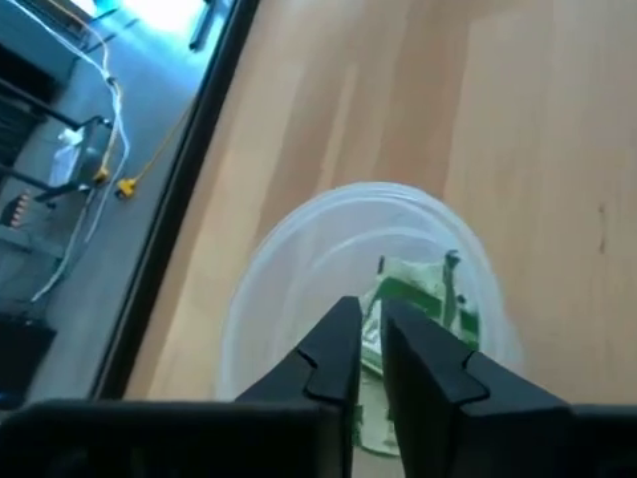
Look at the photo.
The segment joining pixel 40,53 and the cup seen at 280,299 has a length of 4.39 meters.
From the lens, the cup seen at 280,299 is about 0.18 meters away.
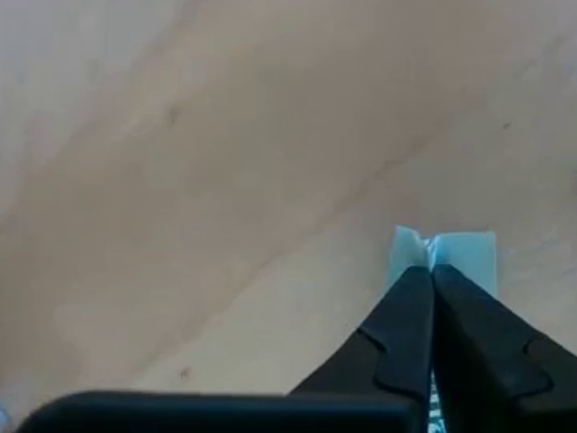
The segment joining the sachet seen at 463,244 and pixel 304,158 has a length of 0.03 meters.
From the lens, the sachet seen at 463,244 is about 0.09 meters away.
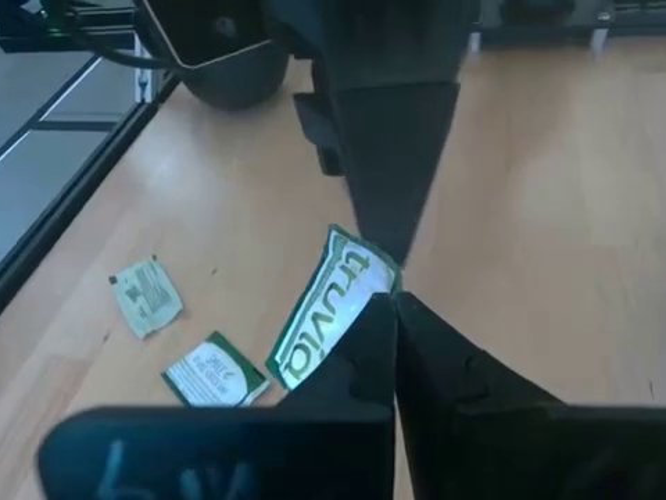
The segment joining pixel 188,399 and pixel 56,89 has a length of 2.54 meters.
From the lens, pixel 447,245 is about 0.28 meters away.
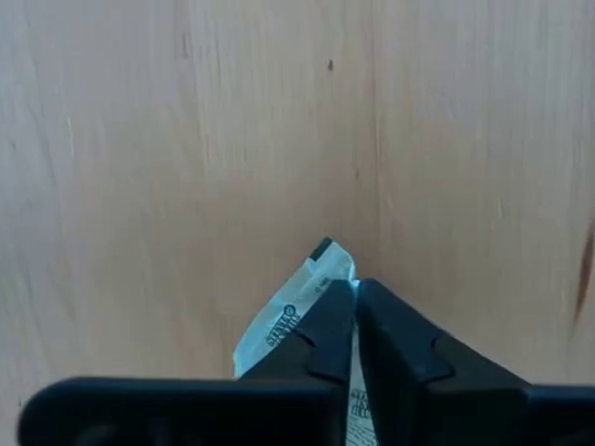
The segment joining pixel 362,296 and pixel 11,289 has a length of 0.10 meters.
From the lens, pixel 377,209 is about 0.09 meters away.
